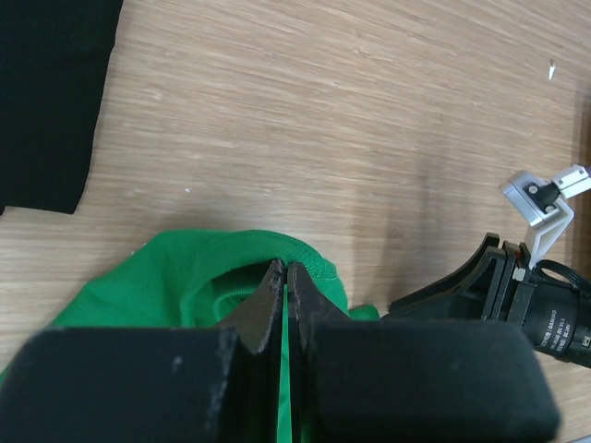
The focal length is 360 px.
| point (399,128) distance to camera | 0.360 metres |
| d(point (18,203), the white screwed bracket at (545,198)) | 0.354 metres |
| point (331,17) distance from viewpoint | 0.322 metres |
| black barrel position in the image | (554,318) |
